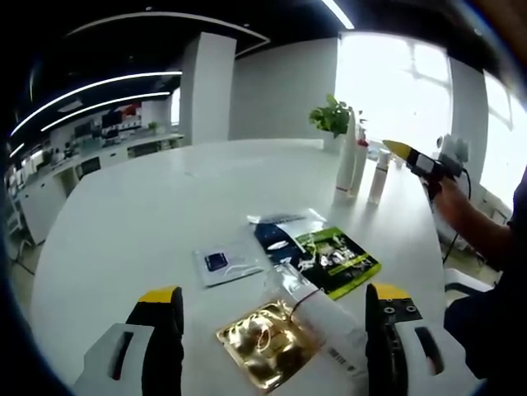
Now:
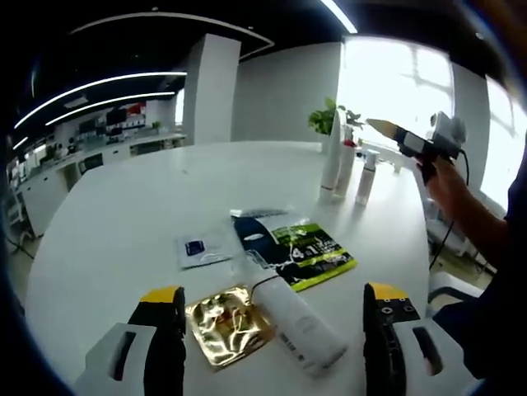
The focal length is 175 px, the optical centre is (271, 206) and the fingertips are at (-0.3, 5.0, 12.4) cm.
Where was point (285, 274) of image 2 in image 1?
[317, 284]
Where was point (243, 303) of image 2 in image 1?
[280, 320]
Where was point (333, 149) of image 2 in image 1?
[347, 151]
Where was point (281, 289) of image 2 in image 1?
[325, 303]
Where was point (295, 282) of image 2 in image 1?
[327, 292]
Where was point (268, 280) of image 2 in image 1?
[310, 296]
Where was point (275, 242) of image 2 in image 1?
[301, 251]
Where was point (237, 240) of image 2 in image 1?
[261, 250]
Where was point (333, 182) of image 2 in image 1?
[348, 184]
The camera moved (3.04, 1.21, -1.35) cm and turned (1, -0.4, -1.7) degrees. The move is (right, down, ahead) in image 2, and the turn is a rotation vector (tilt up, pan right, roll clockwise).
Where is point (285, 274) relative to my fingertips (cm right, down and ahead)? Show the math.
In image 1: (317, 284)
Lens distortion: too large to triangulate
Estimated depth ≈ 17.1 cm
Right of the camera ≈ 1.4 cm
Down from the camera ≈ 7.0 cm
Offset = (right, down, depth) − fingertips = (1.4, 7.0, 17.1) − (-0.3, 5.0, 12.4) = (1.7, 2.0, 4.7) cm
Would the fingertips close on that exact spot? no
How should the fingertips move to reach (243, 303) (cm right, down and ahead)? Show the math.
In image 1: (280, 320)
Lens distortion: too large to triangulate
Estimated depth ≈ 13.4 cm
Right of the camera ≈ -2.5 cm
Down from the camera ≈ 8.4 cm
Offset = (right, down, depth) − fingertips = (-2.5, 8.4, 13.4) − (-0.3, 5.0, 12.4) = (-2.2, 3.4, 1.0) cm
Would the fingertips close on that exact spot? no
